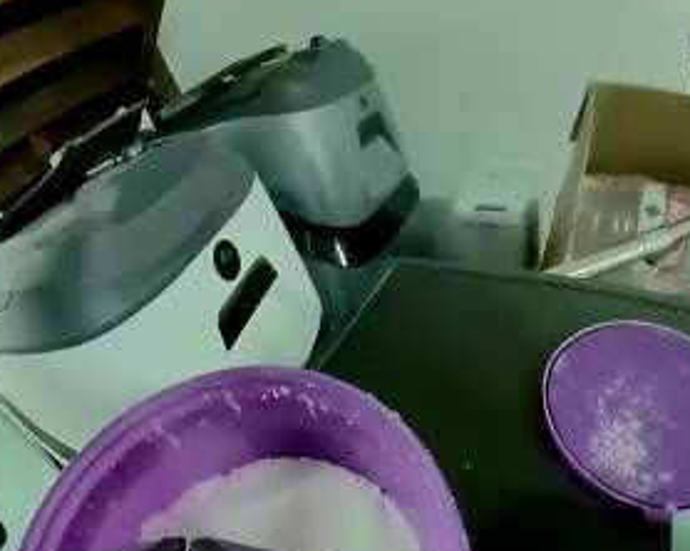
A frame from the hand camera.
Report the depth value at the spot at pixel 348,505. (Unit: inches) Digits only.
5.9
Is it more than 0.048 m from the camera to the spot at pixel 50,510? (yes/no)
Yes.
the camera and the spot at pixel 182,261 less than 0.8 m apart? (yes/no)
Yes.
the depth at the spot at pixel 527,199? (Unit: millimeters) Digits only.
889
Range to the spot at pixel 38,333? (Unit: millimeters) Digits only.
285
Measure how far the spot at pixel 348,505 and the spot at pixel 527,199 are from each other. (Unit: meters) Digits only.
0.884
